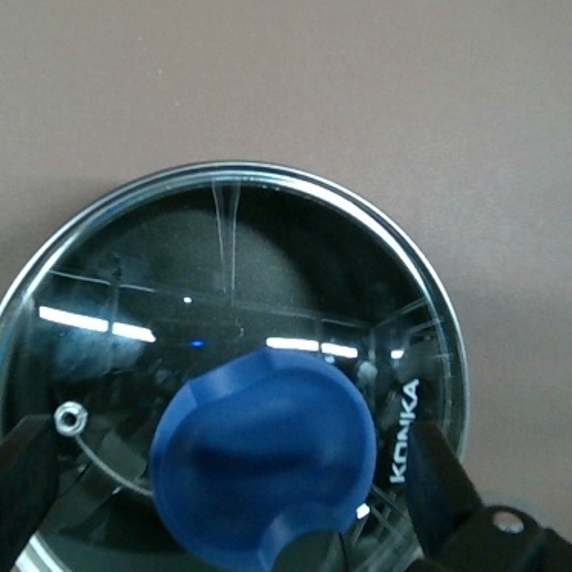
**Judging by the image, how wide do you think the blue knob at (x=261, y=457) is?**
~6.0 cm

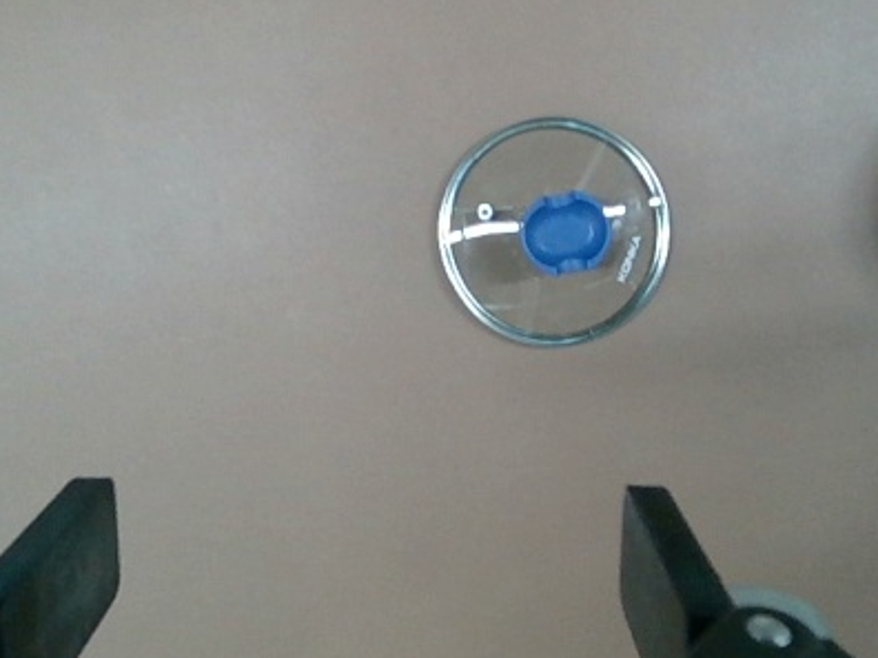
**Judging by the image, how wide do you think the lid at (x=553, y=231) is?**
~17.5 cm

